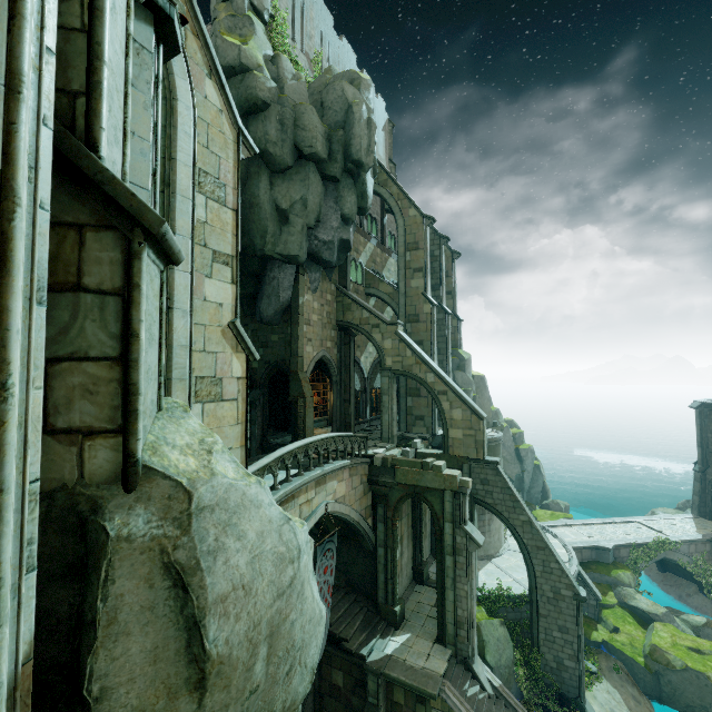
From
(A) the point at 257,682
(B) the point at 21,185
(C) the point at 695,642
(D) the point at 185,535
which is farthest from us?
(C) the point at 695,642

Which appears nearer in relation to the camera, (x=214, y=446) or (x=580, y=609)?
(x=214, y=446)

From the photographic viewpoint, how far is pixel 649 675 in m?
18.6

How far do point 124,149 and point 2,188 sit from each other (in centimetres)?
163

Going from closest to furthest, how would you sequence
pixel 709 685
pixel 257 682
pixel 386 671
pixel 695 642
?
pixel 257 682
pixel 386 671
pixel 709 685
pixel 695 642

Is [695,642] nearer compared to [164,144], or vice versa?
[164,144]

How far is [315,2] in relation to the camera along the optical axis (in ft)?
83.6

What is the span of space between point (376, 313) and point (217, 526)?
20.7 meters

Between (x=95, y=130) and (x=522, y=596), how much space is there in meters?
25.2

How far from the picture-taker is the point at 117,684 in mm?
2047

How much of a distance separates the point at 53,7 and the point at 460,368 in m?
31.9

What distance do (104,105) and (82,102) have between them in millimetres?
125

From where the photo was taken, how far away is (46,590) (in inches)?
87.0

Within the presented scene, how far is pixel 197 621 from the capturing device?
2242mm

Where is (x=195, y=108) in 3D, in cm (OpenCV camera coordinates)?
(-406, -625, 899)

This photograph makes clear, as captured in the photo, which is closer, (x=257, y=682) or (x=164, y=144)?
(x=257, y=682)

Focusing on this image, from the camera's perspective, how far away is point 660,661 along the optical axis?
18.5 metres

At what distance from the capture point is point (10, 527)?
5.53 feet

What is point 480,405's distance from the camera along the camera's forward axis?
32.6 metres

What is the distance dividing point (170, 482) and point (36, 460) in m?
0.79

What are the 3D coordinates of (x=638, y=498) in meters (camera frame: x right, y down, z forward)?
(60.80, 30.82, 76.75)

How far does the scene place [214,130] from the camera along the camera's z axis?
958cm

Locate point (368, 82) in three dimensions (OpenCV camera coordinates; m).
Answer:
(0.80, -17.17, 22.38)
